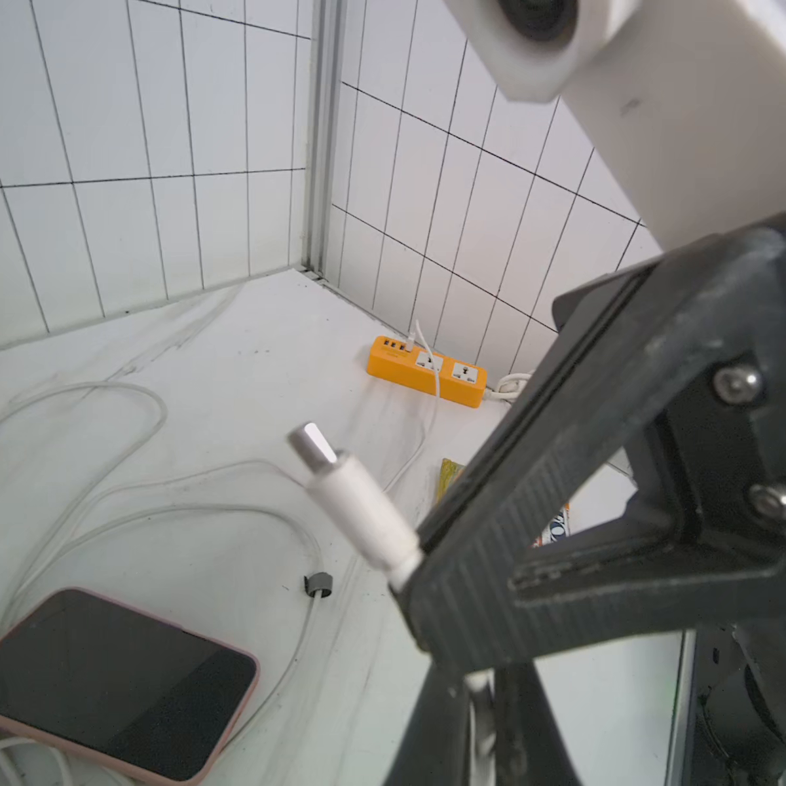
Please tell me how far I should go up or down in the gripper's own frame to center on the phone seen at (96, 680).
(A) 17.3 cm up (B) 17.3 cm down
(B) 17.3 cm down
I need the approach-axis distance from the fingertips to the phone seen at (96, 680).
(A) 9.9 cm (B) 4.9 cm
(A) 9.9 cm
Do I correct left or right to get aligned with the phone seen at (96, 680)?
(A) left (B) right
(A) left
